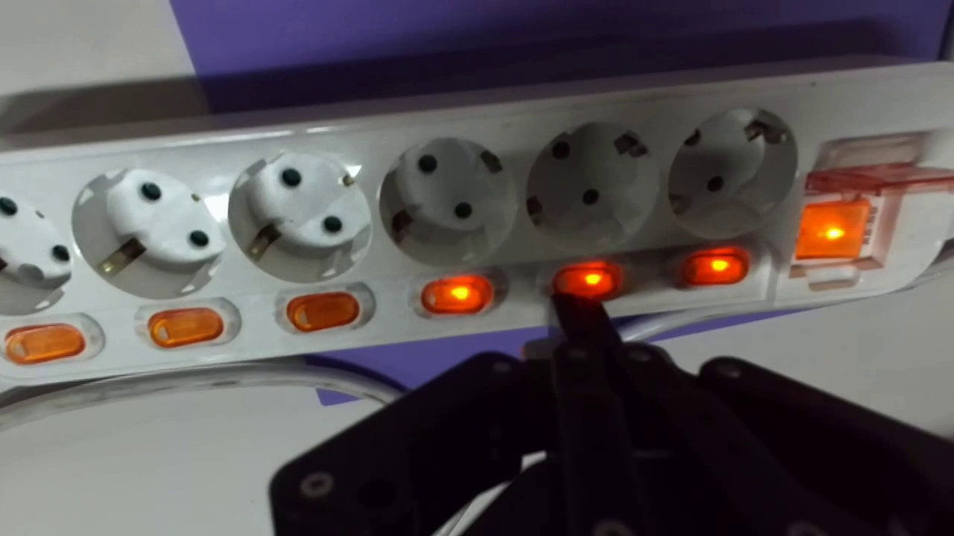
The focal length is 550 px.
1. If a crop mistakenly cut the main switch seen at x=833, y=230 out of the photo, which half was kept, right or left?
left
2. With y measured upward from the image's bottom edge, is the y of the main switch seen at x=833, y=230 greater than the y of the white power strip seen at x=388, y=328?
yes
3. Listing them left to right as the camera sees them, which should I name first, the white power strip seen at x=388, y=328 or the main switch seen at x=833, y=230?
the white power strip
